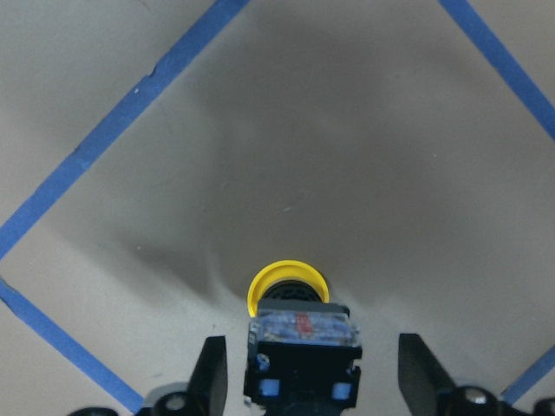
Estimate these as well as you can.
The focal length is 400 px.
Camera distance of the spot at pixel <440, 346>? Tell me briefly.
Roughly 205 millimetres from the viewpoint.
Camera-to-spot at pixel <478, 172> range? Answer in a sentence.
It's about 193 millimetres away.
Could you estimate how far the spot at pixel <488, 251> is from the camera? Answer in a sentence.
The spot at pixel <488, 251> sits about 199 millimetres away.
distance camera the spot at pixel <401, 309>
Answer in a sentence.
It's about 201 millimetres away.
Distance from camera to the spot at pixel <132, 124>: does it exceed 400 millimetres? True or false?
false
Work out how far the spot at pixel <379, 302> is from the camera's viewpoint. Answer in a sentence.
It's about 199 millimetres away.
